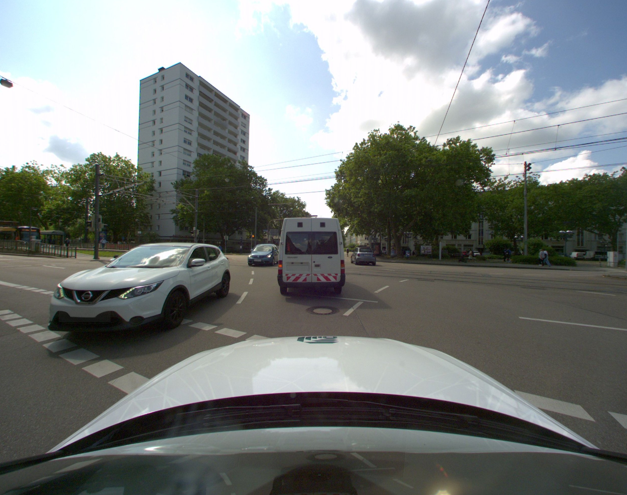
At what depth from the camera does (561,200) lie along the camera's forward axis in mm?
49951

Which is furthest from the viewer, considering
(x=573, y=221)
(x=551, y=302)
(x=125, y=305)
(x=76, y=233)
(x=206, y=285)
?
(x=76, y=233)

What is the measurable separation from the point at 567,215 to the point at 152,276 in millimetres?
70096

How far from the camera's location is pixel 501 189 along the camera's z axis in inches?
2148

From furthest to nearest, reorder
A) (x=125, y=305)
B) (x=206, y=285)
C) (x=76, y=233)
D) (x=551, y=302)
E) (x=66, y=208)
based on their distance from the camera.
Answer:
(x=76, y=233)
(x=66, y=208)
(x=551, y=302)
(x=206, y=285)
(x=125, y=305)

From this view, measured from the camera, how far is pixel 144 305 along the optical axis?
4.10 meters

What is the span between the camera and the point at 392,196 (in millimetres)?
30939

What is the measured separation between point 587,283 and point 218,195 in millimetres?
52641

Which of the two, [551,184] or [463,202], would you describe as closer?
[463,202]

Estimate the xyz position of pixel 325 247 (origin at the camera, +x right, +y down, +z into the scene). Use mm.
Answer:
(447, -1, 9512)

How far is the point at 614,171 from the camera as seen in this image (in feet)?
144

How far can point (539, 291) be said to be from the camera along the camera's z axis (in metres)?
8.28

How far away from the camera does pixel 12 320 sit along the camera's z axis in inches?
189

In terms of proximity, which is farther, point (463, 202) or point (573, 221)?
point (573, 221)

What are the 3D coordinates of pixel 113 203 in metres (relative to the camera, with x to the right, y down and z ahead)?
(-43.63, -9.40, 52.97)

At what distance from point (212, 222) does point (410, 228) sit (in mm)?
37650

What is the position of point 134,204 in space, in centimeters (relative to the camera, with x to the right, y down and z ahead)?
(-4155, -985, 5654)

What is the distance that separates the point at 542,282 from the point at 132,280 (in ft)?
48.5

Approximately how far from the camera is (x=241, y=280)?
10394mm

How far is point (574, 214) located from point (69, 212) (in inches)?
3964

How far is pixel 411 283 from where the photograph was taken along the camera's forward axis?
988 cm

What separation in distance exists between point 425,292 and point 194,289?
671 centimetres

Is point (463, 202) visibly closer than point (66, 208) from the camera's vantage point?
Yes
